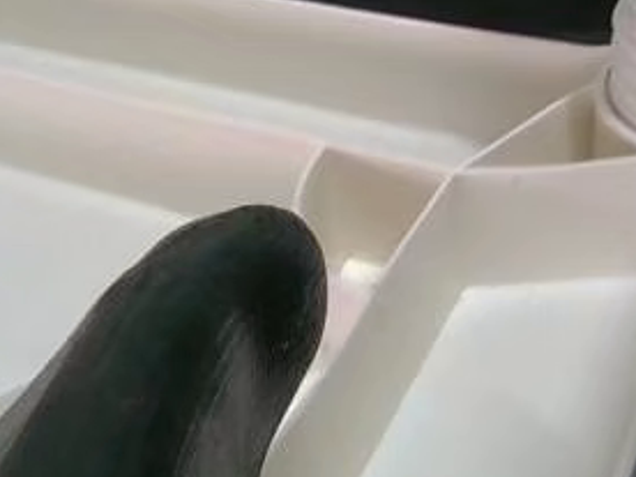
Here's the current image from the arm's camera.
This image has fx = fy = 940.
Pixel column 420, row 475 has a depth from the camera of 17.9 cm.
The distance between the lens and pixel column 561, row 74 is 22.9 cm.
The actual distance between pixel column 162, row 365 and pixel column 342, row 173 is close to 15.0 cm.
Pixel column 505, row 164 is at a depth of 20.8 cm.
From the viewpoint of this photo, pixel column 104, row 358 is 7.0 cm away.
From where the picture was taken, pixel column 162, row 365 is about 7.0 cm away.
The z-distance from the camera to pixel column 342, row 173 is 21.8 cm.
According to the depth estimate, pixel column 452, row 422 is 18.6 cm from the camera.
